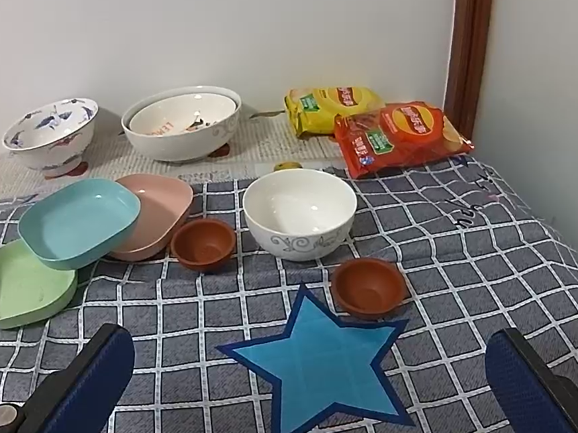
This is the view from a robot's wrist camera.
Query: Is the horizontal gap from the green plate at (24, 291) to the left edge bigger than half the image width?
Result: no
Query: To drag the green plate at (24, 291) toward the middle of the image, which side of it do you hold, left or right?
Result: right
